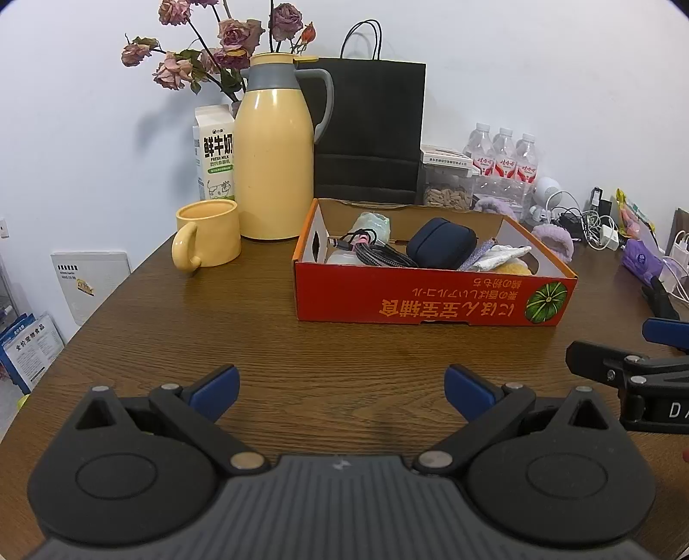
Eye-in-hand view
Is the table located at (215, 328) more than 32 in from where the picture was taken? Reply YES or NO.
NO

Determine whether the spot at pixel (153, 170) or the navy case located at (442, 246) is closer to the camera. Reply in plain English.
Looking at the spot at pixel (153, 170) and the navy case located at (442, 246), the camera sits closer to the navy case located at (442, 246).

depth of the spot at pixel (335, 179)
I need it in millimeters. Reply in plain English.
Measured from the camera, the spot at pixel (335, 179) is 625 mm away.

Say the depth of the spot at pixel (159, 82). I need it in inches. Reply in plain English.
The distance from the camera to the spot at pixel (159, 82) is 16.2 in.

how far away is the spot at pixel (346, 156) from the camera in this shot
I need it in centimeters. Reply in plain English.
From the viewpoint of this photo, the spot at pixel (346, 156) is 60.2 cm away.

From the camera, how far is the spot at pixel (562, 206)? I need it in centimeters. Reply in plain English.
From the viewpoint of this photo, the spot at pixel (562, 206) is 70.3 cm away.

